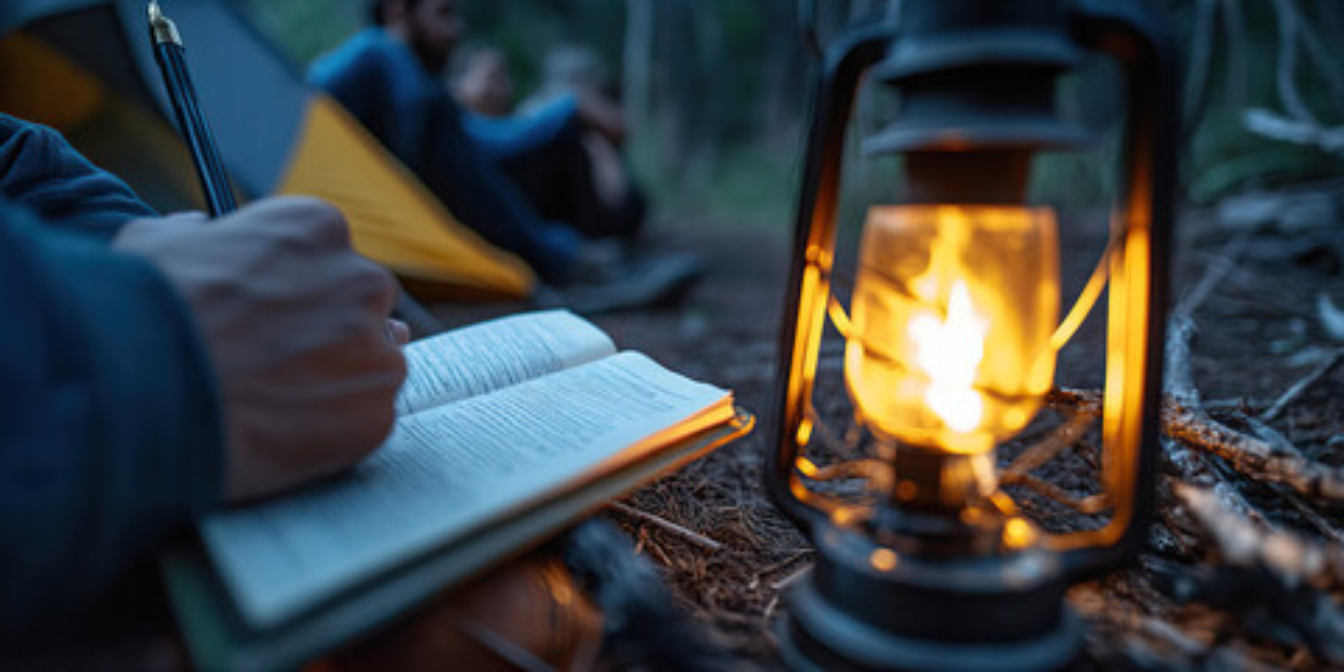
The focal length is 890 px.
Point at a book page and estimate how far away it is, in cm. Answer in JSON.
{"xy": [455, 477], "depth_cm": 29.0}
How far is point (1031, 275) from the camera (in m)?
0.277
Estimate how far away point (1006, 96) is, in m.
0.263
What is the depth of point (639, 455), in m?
0.314
